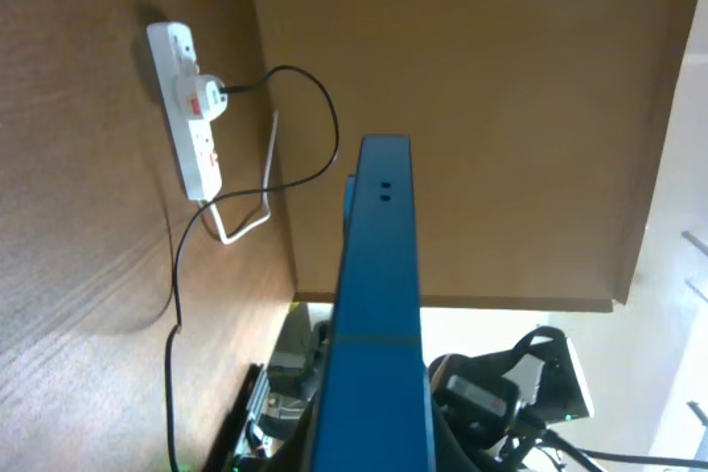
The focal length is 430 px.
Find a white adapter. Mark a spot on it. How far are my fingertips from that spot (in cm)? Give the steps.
Where the fingertips would meet: at (379, 386), depth ≈ 9.5 cm
White adapter: at (193, 99), depth ≈ 47.6 cm
Ahead = object depth − fingertip depth = 47.6 − 9.5 = 38.1 cm
Right of the fingertips ≈ -21.2 cm
Down from the fingertips ≈ -18.4 cm
Straight-line distance = √(ahead² + right² + down²) = √(38.1² + (-21.2)² + (-18.4)²) = 47.3 cm
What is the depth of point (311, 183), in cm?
95.8
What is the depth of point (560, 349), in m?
0.31
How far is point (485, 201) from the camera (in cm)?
93.4
